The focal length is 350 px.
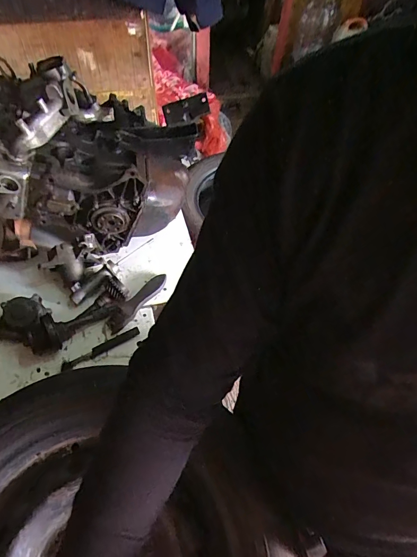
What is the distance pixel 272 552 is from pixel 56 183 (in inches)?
28.16

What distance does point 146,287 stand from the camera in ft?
2.773

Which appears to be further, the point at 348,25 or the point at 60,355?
the point at 348,25

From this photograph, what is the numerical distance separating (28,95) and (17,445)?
664mm

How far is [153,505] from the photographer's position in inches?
12.95

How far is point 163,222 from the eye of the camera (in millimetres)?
878

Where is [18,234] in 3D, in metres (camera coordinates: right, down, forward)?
(-0.452, -0.104, 0.843)

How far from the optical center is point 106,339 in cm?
77.4

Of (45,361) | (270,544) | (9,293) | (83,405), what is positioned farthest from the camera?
(9,293)

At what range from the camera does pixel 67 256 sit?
814mm

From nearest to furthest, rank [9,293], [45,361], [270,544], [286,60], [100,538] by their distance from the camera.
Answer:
[100,538]
[270,544]
[45,361]
[9,293]
[286,60]

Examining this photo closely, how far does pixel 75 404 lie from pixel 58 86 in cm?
59.0

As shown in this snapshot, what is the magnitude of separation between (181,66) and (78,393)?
214.9 cm

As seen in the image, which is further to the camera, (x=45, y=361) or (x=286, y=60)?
(x=286, y=60)

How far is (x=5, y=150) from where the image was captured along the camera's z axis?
0.671 metres

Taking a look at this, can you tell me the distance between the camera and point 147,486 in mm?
334

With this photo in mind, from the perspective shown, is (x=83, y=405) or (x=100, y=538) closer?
(x=100, y=538)

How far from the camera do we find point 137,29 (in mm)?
917

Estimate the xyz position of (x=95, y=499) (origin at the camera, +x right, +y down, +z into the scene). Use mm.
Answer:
(-100, 195, 312)

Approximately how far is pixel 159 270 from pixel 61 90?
0.441m

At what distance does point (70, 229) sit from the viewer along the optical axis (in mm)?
825

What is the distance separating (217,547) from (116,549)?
0.208 meters

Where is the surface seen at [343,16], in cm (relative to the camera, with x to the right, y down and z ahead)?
(75.7, -146.8, 198.4)
